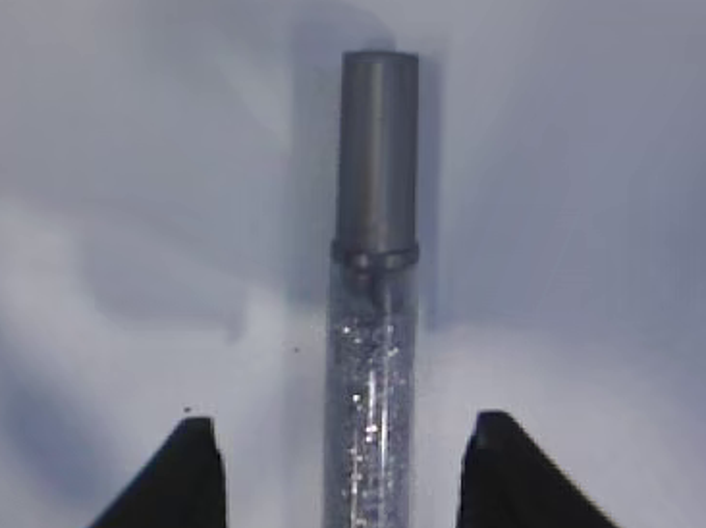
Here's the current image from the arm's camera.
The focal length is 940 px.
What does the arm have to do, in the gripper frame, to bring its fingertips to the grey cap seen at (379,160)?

Right by 0.007 m, then up by 0.026 m, then forward by 0.034 m

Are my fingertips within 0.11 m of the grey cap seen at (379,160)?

Yep

